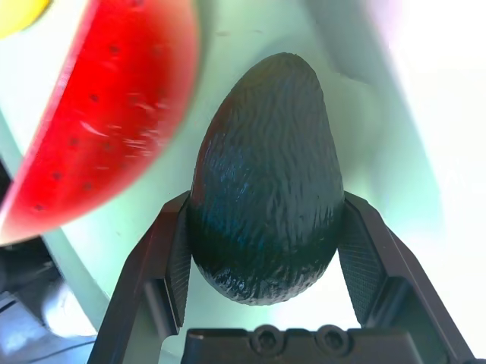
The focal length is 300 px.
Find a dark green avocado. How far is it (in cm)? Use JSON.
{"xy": [266, 204], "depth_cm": 8.6}
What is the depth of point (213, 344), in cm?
5.9
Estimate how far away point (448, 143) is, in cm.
11.8
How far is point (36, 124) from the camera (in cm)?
17.3
